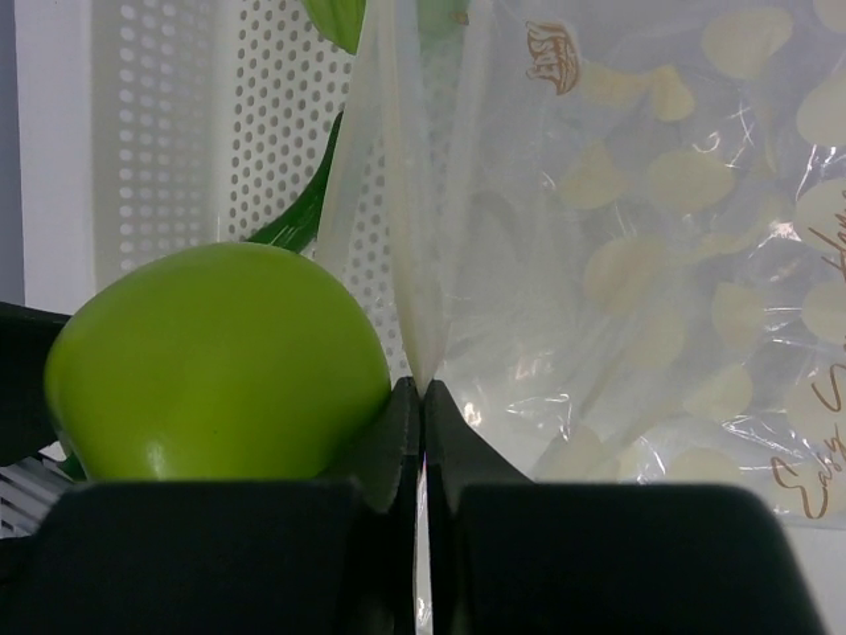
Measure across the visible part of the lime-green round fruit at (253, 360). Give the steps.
Actual size ≈ 7.5 cm
Endpoints: (47, 363), (385, 359)
Apparent size = √((385 − 47)² + (363 − 359)²) = 338 px
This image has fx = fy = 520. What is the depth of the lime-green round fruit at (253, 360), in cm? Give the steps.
Distance from the camera = focal length × actual size ÷ apparent size = 520 × 7.5 ÷ 338 = 11.5 cm
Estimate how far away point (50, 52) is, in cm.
42.4
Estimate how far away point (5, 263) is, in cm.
50.4
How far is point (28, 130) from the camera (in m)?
0.45
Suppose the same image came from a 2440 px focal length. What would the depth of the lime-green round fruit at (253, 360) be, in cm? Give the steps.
Distance from the camera = focal length × actual size ÷ apparent size = 2440 × 7.5 ÷ 338 = 54.1 cm
